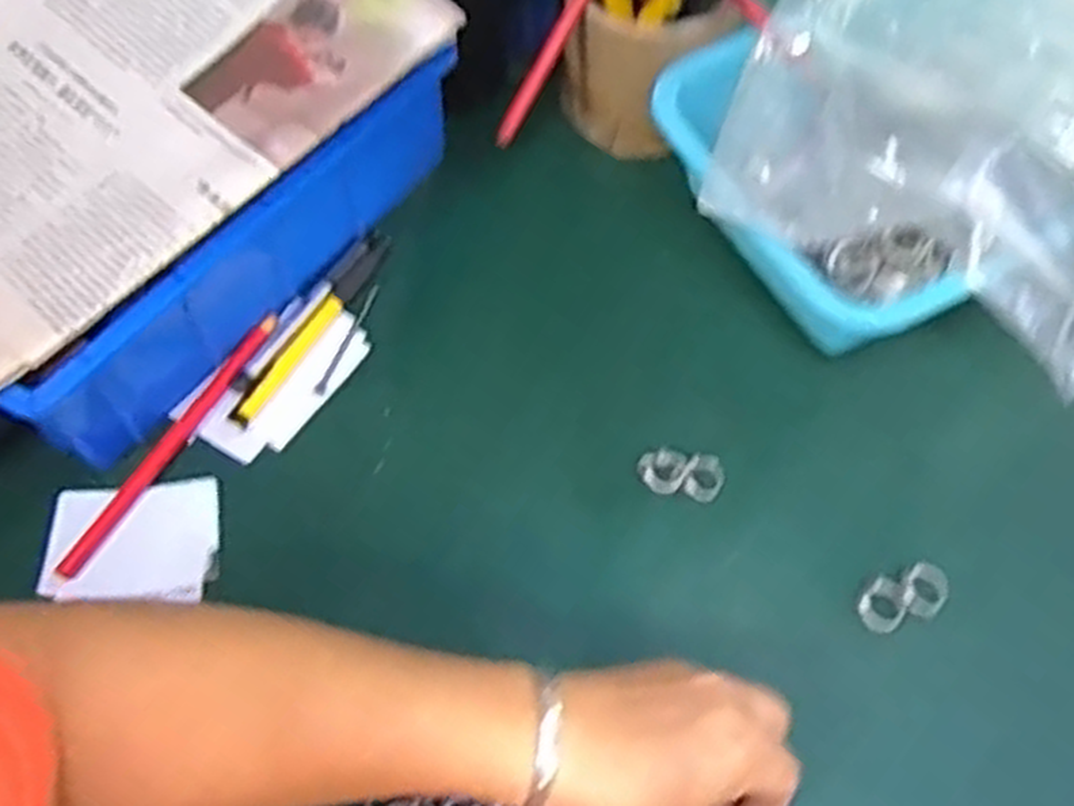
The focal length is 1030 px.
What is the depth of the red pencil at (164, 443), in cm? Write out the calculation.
Edges: (276, 318), (58, 578)
Real size across the line of sight ≈ 17.1 cm
Size in the image = √((276 - 58)² + (578 - 318)²) = 339 px
Depth = focal length × real size / size in the image = 1030 × 17.1 / 339 = 52.0 cm
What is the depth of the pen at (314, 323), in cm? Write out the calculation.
Edges: (384, 238), (240, 423)
Real size across the line of sight ≈ 12.7 cm
Size in the image = √((384 - 240)² + (423 - 238)²) = 234 px
Depth = focal length × real size / size in the image = 1030 × 12.7 / 234 = 55.9 cm
